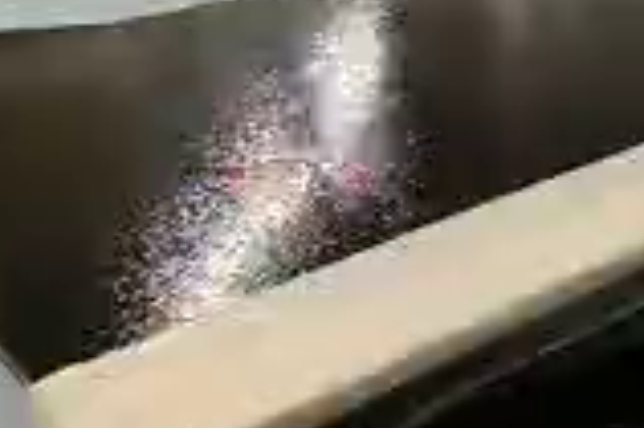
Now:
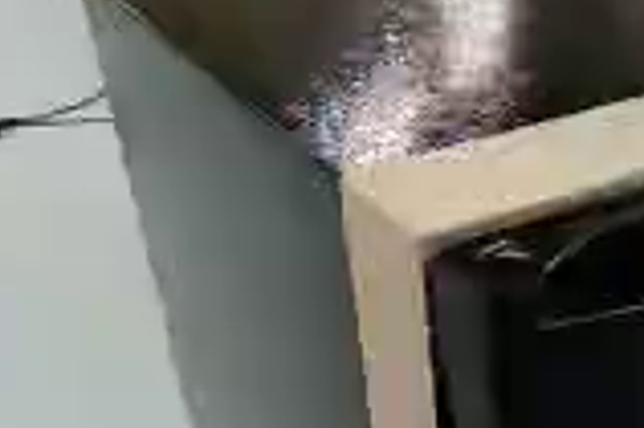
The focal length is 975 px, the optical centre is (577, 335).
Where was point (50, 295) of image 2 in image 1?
out of view
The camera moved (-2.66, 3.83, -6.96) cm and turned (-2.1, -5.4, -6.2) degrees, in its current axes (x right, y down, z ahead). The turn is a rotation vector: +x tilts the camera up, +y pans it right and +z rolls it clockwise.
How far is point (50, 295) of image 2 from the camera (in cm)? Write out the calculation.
Match in image 1: out of view, so can't triangulate
Depth by eye ≈ 179.8 cm
